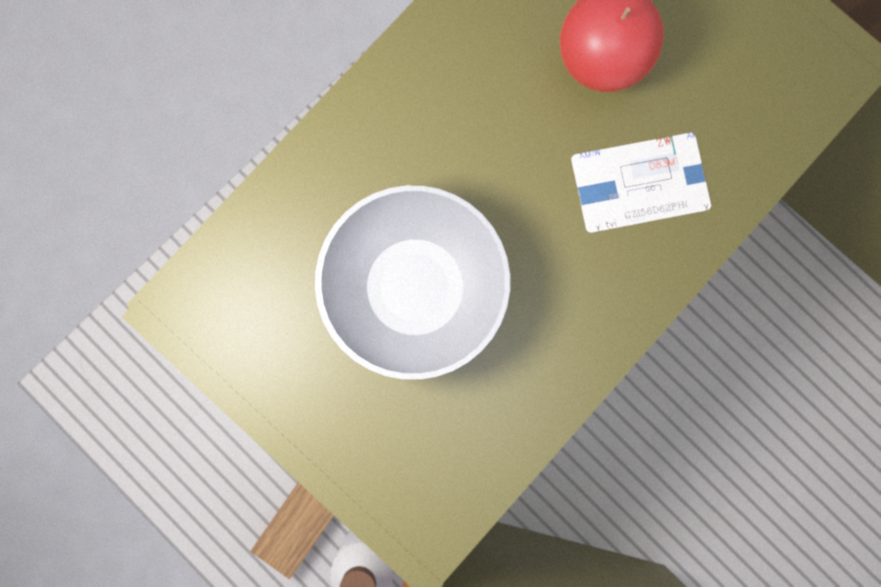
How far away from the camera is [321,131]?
46.9cm

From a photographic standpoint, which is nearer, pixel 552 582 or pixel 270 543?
pixel 552 582

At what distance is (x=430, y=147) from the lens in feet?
1.539

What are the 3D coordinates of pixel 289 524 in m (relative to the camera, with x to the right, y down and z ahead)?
(-0.144, 0.221, 0.659)

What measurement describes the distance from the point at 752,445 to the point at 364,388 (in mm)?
450

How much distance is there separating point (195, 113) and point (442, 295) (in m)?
1.297

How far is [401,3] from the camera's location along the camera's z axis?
62.11 inches

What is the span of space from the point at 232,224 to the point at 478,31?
0.703ft

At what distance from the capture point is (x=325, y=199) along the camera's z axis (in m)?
0.466

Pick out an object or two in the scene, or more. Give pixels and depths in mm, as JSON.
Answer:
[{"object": "card", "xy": [641, 182], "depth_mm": 467}]

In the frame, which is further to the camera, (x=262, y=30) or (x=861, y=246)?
(x=262, y=30)

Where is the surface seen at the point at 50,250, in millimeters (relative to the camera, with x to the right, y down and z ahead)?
(-867, -95, 1530)

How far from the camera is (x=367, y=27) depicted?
1573 mm

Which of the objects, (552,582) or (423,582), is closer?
(423,582)

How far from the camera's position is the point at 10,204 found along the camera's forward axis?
1.538 meters

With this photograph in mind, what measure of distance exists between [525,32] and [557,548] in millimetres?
455

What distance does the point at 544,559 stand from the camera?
23.46 inches

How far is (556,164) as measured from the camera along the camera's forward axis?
46.9cm
